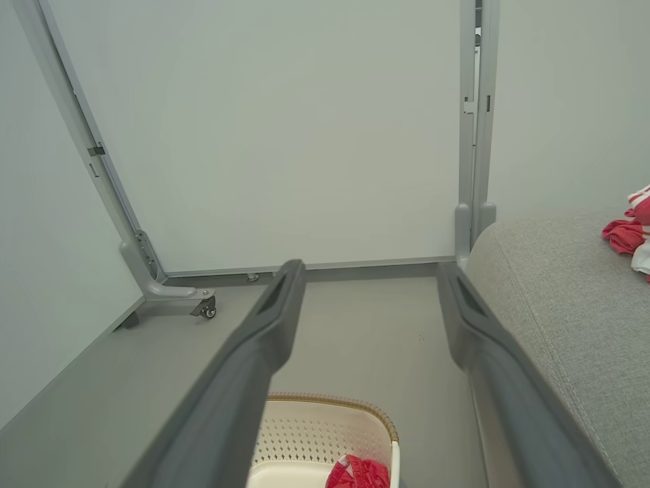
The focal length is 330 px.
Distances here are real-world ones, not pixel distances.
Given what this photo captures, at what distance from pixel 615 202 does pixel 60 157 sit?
1.350 metres

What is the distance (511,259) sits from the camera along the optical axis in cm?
42.7

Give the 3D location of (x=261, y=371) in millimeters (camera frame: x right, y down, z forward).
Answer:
(-15, 30, 80)

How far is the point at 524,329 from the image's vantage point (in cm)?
33.4

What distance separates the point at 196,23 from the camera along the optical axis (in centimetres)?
78.2

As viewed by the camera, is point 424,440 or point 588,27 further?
point 588,27

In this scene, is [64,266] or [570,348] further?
[64,266]

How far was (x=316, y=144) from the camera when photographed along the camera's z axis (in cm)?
86.2

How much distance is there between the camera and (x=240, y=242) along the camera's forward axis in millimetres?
1042

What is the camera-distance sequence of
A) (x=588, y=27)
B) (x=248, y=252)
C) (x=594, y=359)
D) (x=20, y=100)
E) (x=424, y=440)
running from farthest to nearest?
1. (x=248, y=252)
2. (x=20, y=100)
3. (x=588, y=27)
4. (x=424, y=440)
5. (x=594, y=359)

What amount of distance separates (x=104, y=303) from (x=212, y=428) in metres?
1.003

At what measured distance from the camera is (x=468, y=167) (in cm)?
81.4

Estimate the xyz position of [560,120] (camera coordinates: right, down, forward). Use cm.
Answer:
(55.1, -28.8, 71.7)

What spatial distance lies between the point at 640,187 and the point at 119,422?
1.337 m

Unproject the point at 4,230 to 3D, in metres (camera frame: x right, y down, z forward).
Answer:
(-0.630, -0.028, 0.689)

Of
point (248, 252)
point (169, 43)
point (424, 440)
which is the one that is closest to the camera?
point (424, 440)

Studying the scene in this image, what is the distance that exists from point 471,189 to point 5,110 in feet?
3.426

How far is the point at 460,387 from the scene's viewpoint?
63.4 cm

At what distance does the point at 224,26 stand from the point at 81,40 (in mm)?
372

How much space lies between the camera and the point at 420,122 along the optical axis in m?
0.790

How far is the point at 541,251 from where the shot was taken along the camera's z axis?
407 mm

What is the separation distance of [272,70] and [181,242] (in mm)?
588
